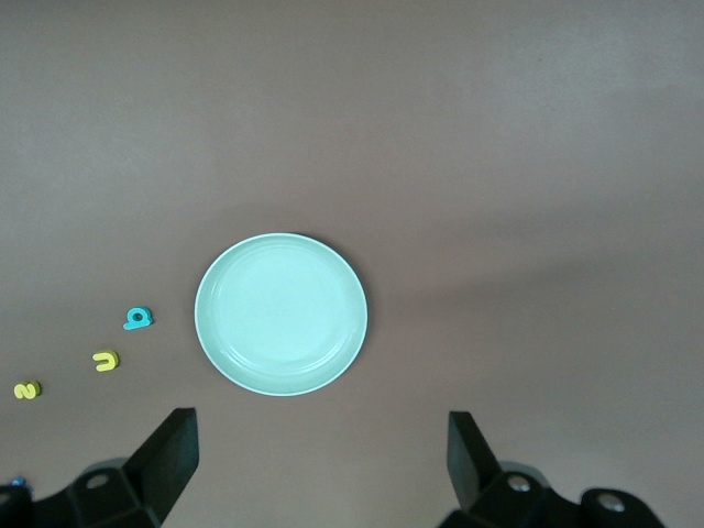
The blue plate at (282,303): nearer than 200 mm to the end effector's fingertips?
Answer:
No
